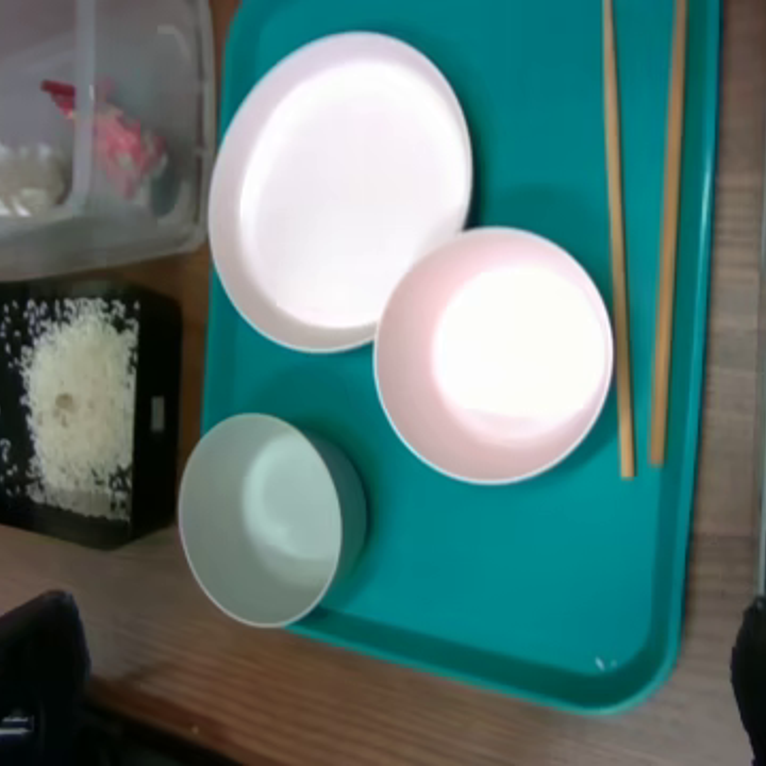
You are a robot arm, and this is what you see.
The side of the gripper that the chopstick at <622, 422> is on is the right.
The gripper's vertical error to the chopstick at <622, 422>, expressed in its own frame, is 8.5 cm down.
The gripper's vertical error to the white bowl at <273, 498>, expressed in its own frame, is 18.0 cm down.
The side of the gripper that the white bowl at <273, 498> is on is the left.
